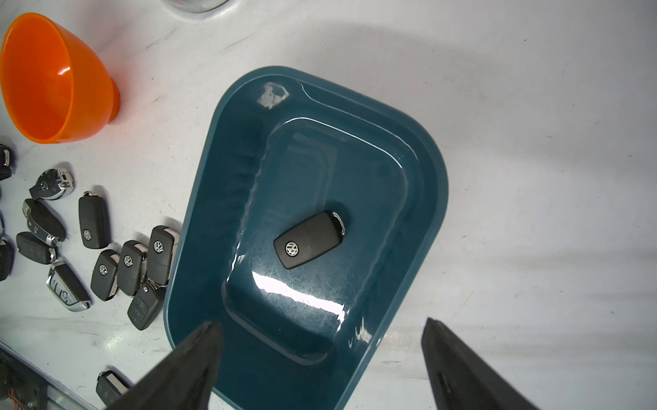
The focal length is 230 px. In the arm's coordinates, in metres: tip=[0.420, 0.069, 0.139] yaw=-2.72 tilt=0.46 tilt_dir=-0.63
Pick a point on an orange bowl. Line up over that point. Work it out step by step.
Orange bowl: pixel (60, 91)
Where the gripper would land: (352, 253)
Error right in the image ≈ -0.335 m
Error up in the image ≈ 0.159 m
Image right, in the arm's axes = (cos(yaw), sin(yaw)) = (cos(-2.72), sin(-2.72)) = (-0.912, -0.409)
Image up, in the arm's axes = (-sin(yaw), cos(yaw)) = (0.409, -0.912)
Move = error right × image right + error up × image up = -0.335 × (-0.912, -0.409) + 0.159 × (0.409, -0.912) = (0.371, -0.008) m
Goal = tip + move = (0.420, 0.069) + (0.371, -0.008) = (0.791, 0.061) m
Distance to move = √(0.371² + (-0.008)²) = 0.371 m
Lined up before the move (within 0.02 m)? 0.371 ≥ 0.02, so no
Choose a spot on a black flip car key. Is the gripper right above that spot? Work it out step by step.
Black flip car key: pixel (92, 208)
Where the gripper would land: (352, 253)
Error right in the image ≈ -0.326 m
Error up in the image ≈ 0.031 m
Image right, in the arm's axes = (cos(yaw), sin(yaw)) = (cos(-2.72), sin(-2.72)) = (-0.912, -0.409)
Image up, in the arm's axes = (-sin(yaw), cos(yaw)) = (0.409, -0.912)
Move = error right × image right + error up × image up = -0.326 × (-0.912, -0.409) + 0.031 × (0.409, -0.912) = (0.310, 0.105) m
Goal = tip + move = (0.420, 0.069) + (0.310, 0.105) = (0.730, 0.174) m
Distance to move = √(0.310² + 0.105²) = 0.327 m
Lined up (within 0.02 m)? 0.327 ≥ 0.02, so no
